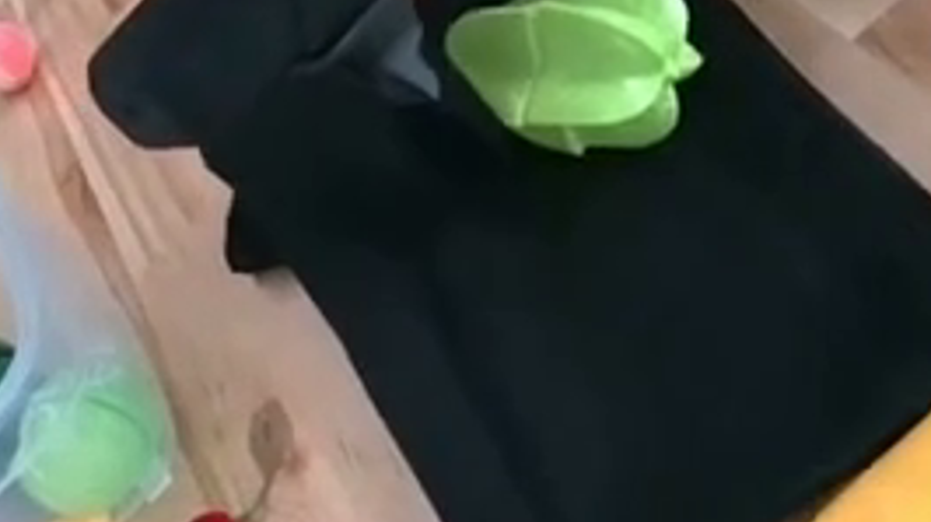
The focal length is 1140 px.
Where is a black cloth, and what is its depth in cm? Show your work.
Position in the image: (656, 327)
Edge pixels: (383, 413), (813, 94)
Apparent size = √((813 - 383)² + (413 - 94)²) = 535 px
Real size ≈ 13.9 cm
Depth = focal length × real size / apparent size = 1140 × 13.9 / 535 = 29.6 cm
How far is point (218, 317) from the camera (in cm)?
39.7
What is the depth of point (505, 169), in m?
0.329
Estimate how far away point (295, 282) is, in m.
0.381
